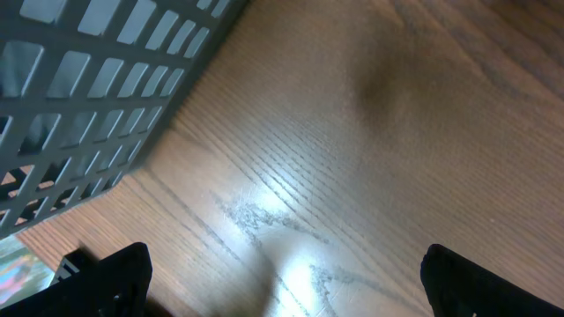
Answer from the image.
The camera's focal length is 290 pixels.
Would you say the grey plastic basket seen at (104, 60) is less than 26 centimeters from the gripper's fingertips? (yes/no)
Yes
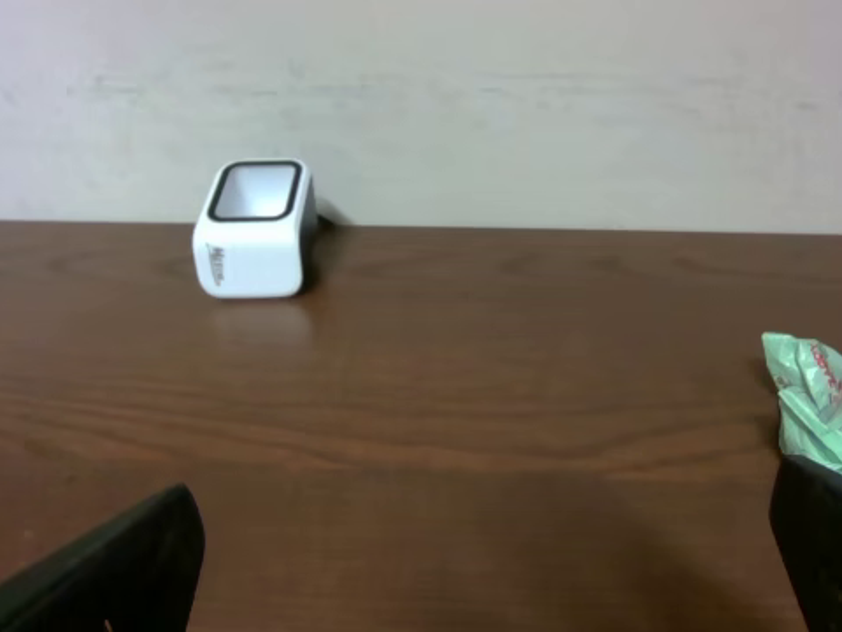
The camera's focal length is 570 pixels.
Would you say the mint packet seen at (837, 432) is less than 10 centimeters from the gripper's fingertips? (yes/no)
No
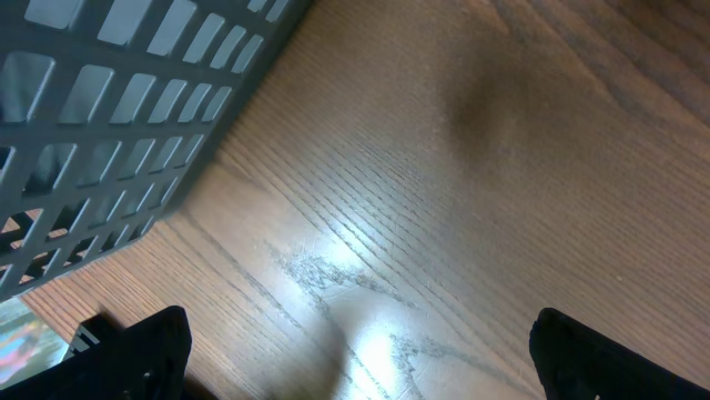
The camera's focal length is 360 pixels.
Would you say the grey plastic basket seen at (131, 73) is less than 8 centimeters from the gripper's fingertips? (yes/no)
No
